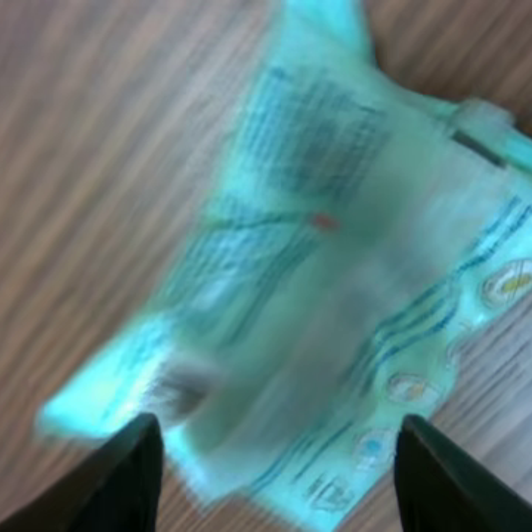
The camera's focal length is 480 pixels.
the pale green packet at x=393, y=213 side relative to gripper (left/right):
Right.
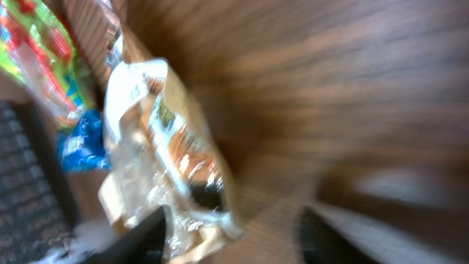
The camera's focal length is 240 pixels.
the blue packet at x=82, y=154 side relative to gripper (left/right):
Left.
